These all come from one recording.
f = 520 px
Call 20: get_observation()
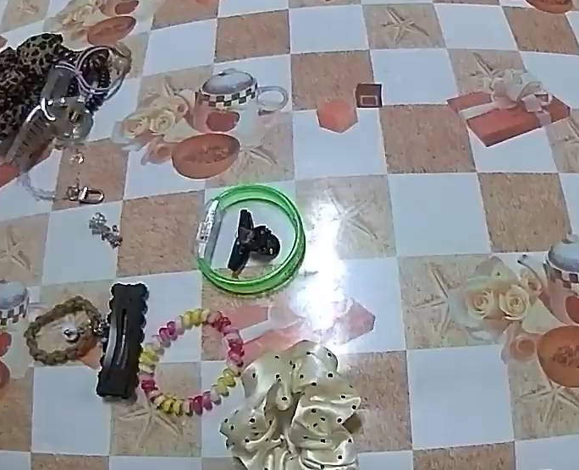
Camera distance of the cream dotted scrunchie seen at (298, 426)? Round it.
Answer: 11 inches.
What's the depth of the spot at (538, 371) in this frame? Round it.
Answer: 12 inches.
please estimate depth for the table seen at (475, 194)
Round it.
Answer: 14 inches.
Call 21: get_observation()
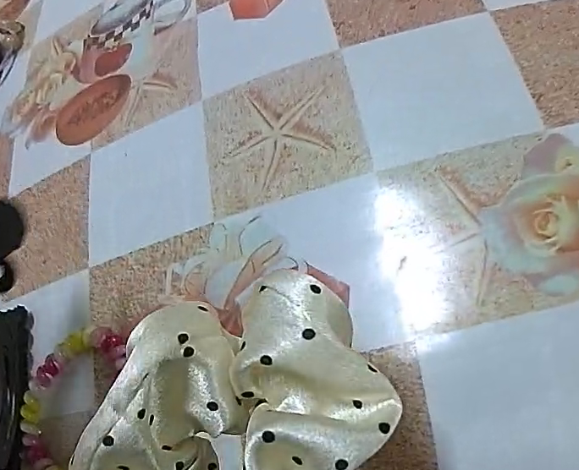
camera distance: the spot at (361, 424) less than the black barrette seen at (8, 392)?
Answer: Yes.
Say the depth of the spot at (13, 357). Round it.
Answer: 9 inches.
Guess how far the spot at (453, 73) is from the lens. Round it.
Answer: 8 inches.
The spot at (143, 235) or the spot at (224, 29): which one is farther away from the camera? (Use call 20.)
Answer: The spot at (224, 29).
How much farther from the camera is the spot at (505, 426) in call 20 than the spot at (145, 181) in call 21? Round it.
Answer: 2 inches.
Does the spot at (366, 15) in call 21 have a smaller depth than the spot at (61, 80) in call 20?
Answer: Yes.
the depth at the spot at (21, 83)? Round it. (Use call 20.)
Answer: 16 inches.
